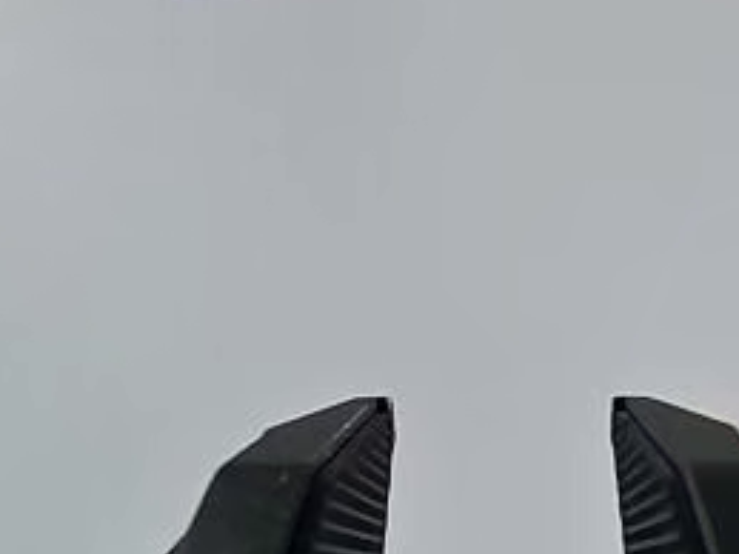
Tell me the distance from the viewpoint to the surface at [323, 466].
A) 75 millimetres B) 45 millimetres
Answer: A
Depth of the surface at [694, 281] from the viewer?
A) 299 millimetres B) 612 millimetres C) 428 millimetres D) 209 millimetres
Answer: D
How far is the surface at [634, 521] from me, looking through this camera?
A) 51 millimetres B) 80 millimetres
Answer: B
